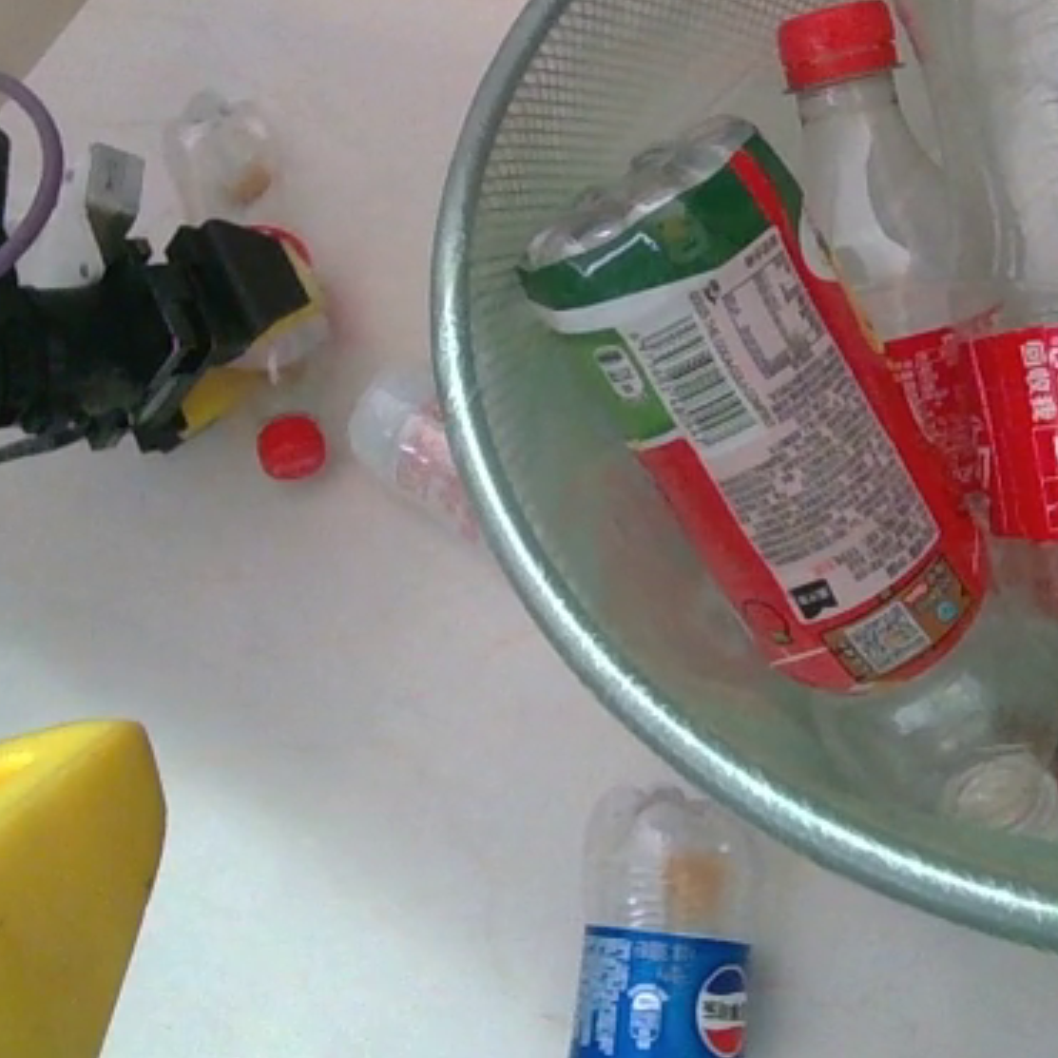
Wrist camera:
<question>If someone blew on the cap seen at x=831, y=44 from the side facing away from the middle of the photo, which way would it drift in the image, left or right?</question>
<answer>left</answer>
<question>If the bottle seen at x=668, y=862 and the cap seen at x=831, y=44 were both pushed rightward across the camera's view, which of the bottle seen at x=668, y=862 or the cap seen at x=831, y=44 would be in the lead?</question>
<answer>the cap</answer>
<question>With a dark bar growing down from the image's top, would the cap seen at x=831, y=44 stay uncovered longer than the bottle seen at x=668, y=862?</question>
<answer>no</answer>
